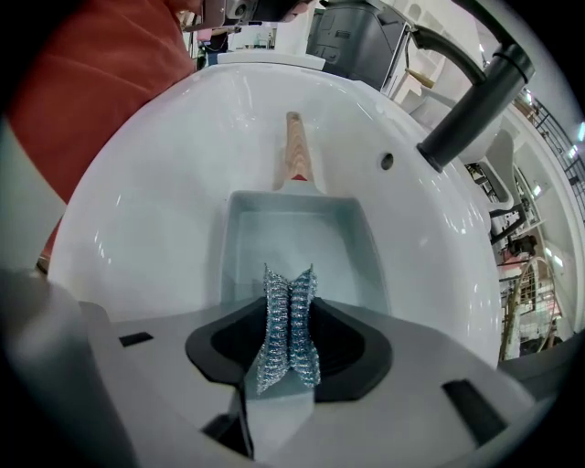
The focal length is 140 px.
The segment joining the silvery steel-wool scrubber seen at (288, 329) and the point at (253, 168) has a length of 8.2 inches.
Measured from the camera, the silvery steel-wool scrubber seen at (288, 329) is 3.1 inches away.
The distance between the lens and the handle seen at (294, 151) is 6.3 inches.
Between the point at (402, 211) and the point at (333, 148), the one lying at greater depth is the point at (333, 148).
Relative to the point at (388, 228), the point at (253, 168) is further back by 2.6 inches.
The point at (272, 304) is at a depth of 3.4 inches.
